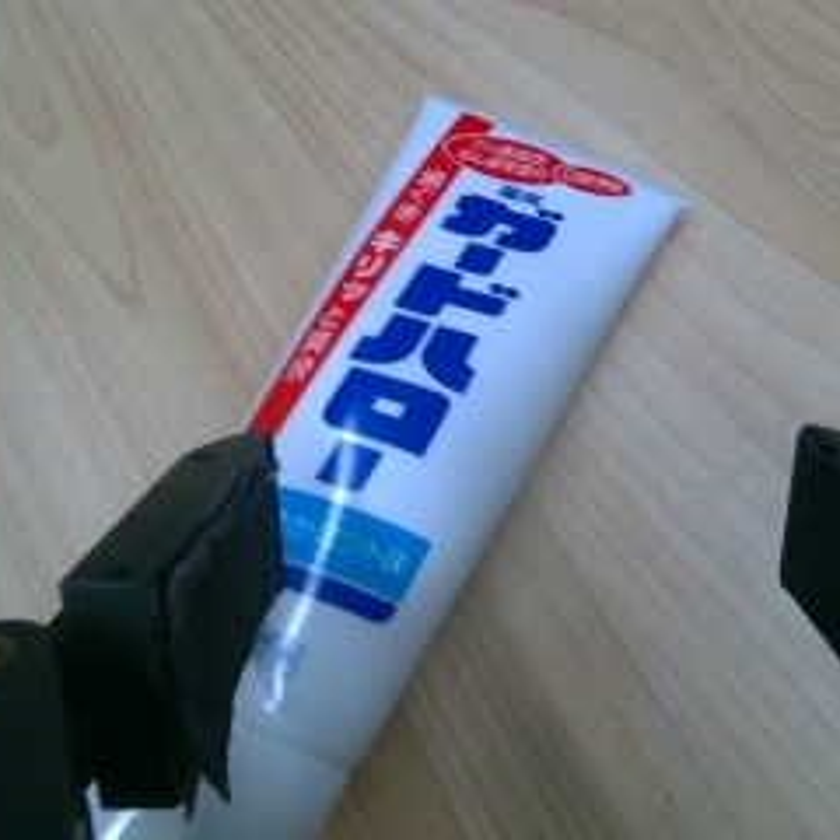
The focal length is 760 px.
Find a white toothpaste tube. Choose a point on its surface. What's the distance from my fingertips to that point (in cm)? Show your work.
Where the fingertips would meet: pixel (528, 464), depth ≈ 11.2 cm
White toothpaste tube: pixel (509, 236), depth ≈ 14.4 cm
Ahead = object depth − fingertip depth = 14.4 − 11.2 = 3.2 cm
Right of the fingertips ≈ -0.1 cm
Down from the fingertips ≈ -4.1 cm
Total distance = √(ahead² + right² + down²) = √(3.2² + (-0.1)² + (-4.1)²) = 5.2 cm
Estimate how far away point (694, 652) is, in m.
0.14
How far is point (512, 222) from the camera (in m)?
0.15
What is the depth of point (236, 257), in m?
0.16
